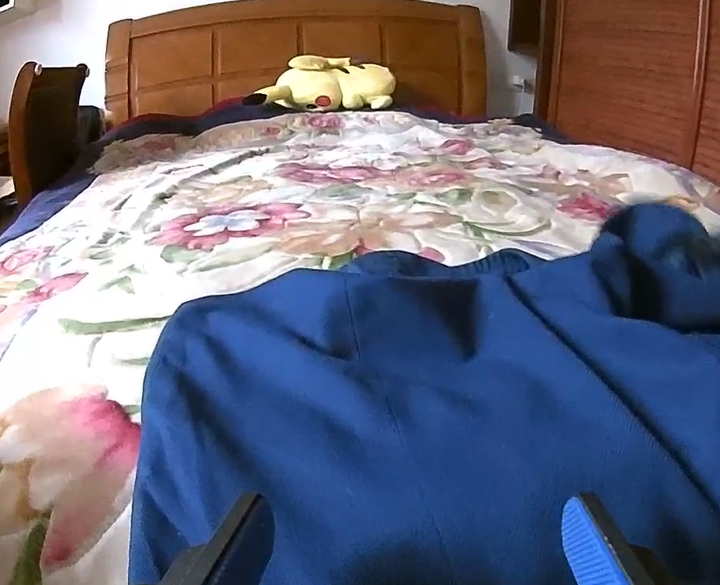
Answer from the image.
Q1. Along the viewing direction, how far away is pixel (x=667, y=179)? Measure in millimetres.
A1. 749

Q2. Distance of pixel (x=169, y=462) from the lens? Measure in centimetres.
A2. 16

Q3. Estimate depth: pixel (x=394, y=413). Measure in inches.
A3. 7

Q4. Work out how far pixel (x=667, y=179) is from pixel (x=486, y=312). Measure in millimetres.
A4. 744

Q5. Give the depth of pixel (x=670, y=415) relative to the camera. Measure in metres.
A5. 0.16

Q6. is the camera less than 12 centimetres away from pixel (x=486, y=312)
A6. no

